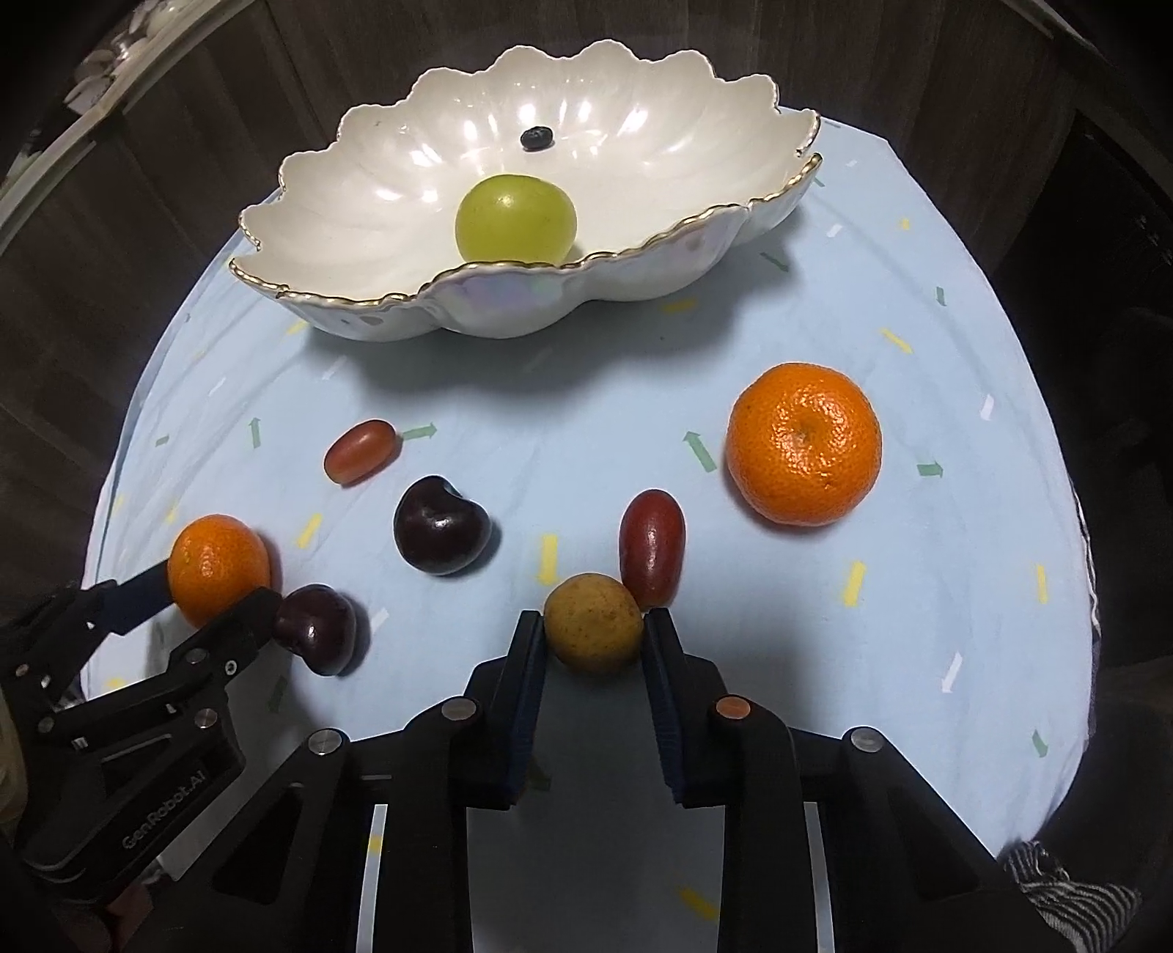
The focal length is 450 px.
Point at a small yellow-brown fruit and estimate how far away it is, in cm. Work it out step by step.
Position in the image: (594, 624)
Opposite edges: (586, 573), (603, 674)
Apparent size = √((603 - 586)² + (674 - 573)²) = 102 px
Real size ≈ 2.7 cm
Distance = focal length × real size / apparent size = 450 × 2.7 / 102 = 11.9 cm
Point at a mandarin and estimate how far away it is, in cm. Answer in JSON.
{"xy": [217, 568], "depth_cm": 11.6}
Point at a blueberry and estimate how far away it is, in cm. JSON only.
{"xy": [537, 135], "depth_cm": 21.7}
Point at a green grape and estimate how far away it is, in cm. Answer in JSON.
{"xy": [515, 217], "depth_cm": 14.2}
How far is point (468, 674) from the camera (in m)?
0.13
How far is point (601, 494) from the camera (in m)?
0.14
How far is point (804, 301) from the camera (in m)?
0.17
